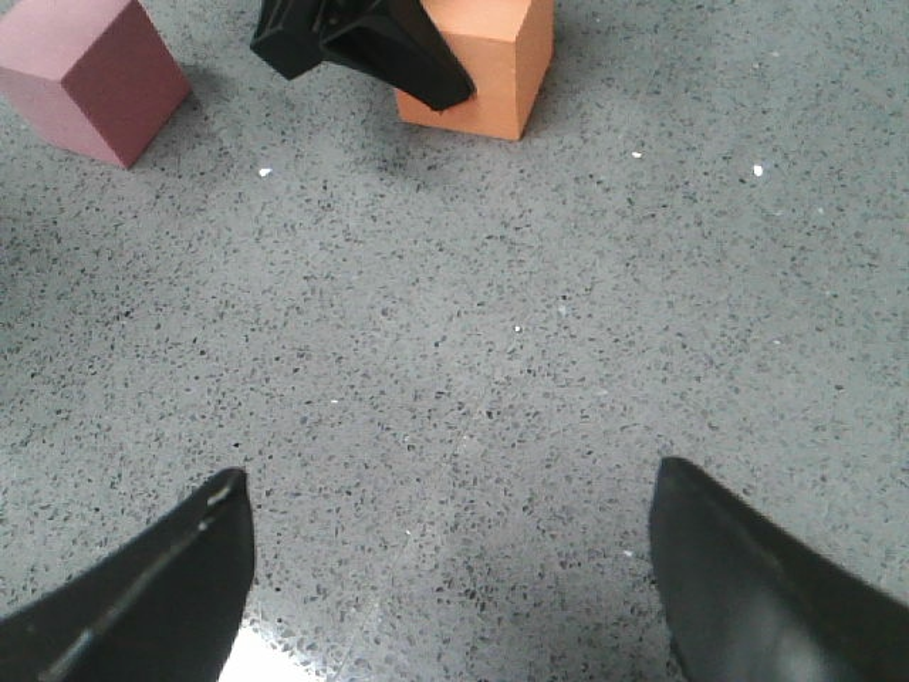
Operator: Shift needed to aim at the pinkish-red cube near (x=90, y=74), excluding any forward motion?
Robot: Left: 17 centimeters / up: 6 centimeters.
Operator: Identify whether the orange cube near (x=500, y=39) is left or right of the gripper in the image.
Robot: Right.
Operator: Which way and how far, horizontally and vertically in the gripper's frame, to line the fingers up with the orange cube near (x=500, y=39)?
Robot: Right: 2 centimeters / up: 8 centimeters.
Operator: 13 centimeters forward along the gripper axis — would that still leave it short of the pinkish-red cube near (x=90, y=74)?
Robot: Yes.
